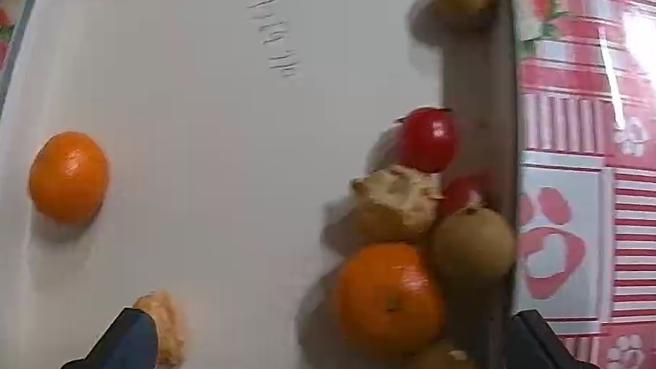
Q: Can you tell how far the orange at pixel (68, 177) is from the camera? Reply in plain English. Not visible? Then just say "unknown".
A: The camera is 157 mm from the orange at pixel (68, 177).
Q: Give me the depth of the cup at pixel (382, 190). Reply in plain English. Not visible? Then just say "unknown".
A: unknown
